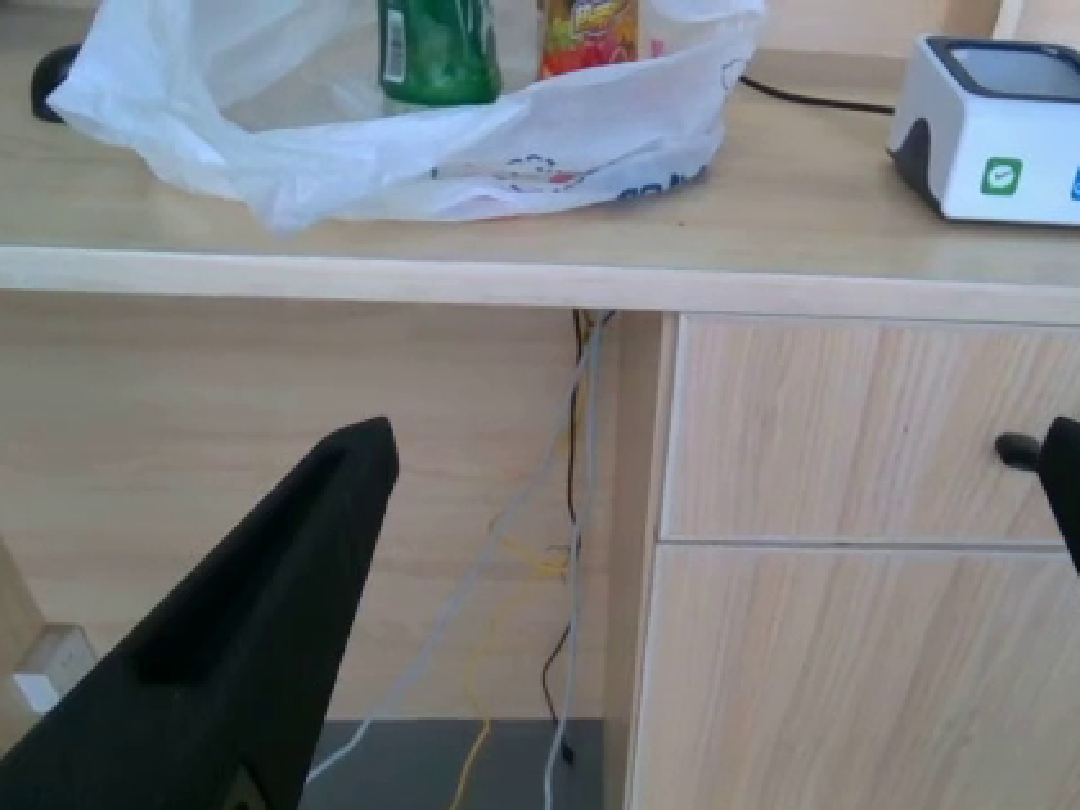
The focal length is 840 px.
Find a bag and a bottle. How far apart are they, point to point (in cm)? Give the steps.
Bag: pixel (163, 75), depth ≈ 30.3 cm
Bottle: pixel (438, 42), depth ≈ 44.7 cm
Difference across the image ≈ 10.9 cm
Depth difference = 44.7 - 30.3 = 14.4 cm
Total distance = sqrt(difference across the image^2 + depth difference^2) = sqrt(10.9^2 + 14.4^2) = 18.1 cm
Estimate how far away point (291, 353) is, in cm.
88.3
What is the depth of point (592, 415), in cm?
90.4
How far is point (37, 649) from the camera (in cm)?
108.2
